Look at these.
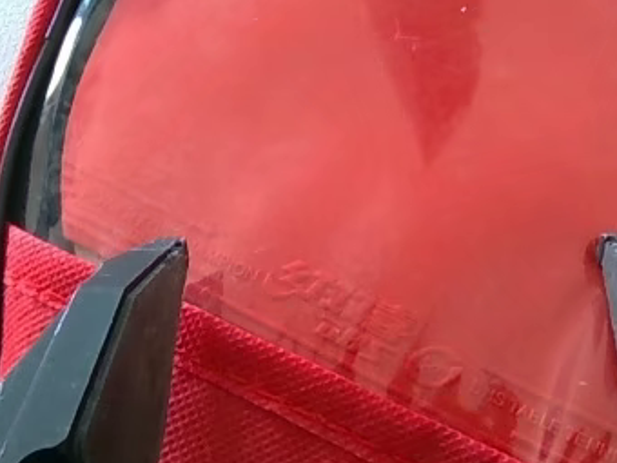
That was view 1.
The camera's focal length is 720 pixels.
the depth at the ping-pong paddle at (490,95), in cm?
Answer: The depth at the ping-pong paddle at (490,95) is 14.0 cm.
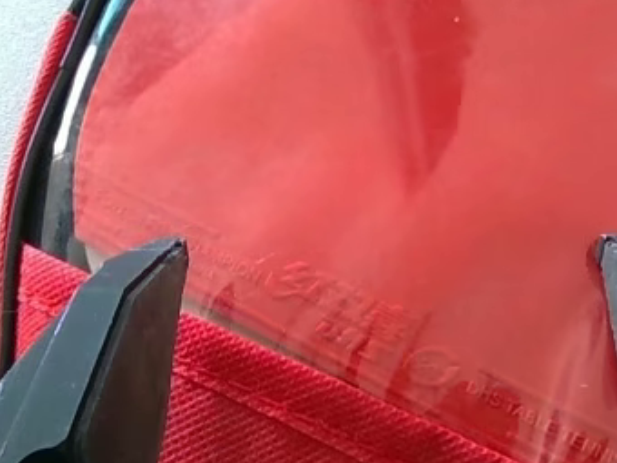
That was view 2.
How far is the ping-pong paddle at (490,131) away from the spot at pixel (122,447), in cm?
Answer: Measured in 3D, the distance from the ping-pong paddle at (490,131) to the spot at pixel (122,447) is 8.4 cm.
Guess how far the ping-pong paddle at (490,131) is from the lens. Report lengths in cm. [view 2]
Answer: Seen from the camera, the ping-pong paddle at (490,131) lies at a depth of 13.2 cm.
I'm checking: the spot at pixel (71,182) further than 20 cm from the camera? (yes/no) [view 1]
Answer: no
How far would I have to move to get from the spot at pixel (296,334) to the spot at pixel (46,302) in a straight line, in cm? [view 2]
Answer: A straight line from the spot at pixel (296,334) to the spot at pixel (46,302) would be 4.6 cm long.
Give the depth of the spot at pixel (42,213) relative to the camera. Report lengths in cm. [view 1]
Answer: Measured from the camera, the spot at pixel (42,213) is 14.5 cm away.
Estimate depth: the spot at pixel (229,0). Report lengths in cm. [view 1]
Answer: The z-distance from the camera to the spot at pixel (229,0) is 15.4 cm.
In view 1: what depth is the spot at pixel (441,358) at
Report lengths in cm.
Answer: The depth at the spot at pixel (441,358) is 12.7 cm.
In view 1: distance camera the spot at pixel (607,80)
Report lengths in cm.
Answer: In camera coordinates, the spot at pixel (607,80) has a depth of 13.6 cm.
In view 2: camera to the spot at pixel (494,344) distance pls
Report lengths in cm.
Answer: The distance from the camera to the spot at pixel (494,344) is 12.3 cm.
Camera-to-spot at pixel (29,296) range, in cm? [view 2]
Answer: From the lens, the spot at pixel (29,296) is about 13.3 cm away.
